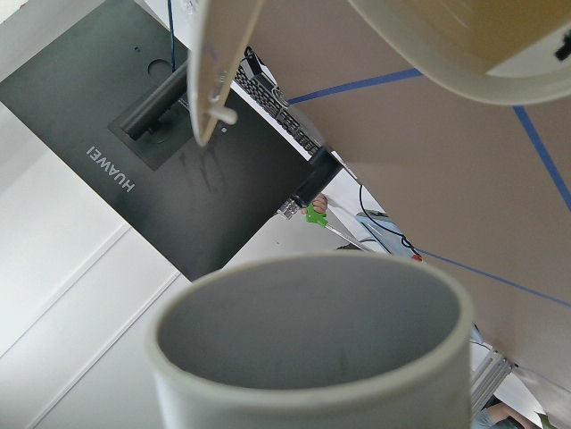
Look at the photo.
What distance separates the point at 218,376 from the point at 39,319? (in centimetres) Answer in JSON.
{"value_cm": 270.6}
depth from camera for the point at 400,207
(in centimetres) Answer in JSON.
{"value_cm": 73.5}
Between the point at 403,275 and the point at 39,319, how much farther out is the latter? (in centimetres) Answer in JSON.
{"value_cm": 224.4}
